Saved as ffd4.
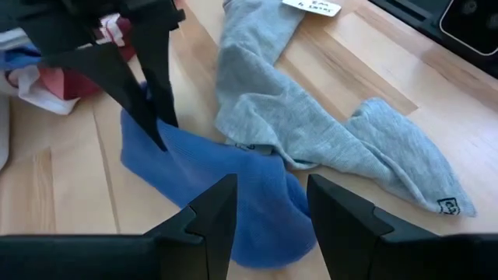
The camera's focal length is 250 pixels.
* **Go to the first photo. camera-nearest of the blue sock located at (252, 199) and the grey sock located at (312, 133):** the blue sock
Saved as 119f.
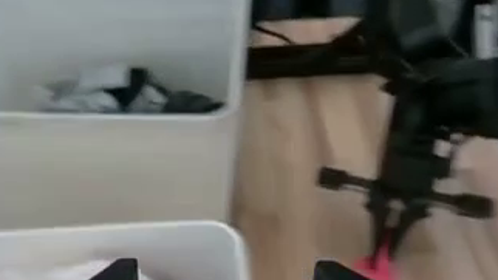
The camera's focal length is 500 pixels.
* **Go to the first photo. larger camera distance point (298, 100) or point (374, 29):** point (374, 29)
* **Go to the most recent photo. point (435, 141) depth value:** 550 mm
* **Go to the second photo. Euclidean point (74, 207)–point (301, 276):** 284 mm
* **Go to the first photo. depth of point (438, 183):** 135 mm
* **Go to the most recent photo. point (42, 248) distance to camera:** 335 mm
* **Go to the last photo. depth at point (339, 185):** 582 mm
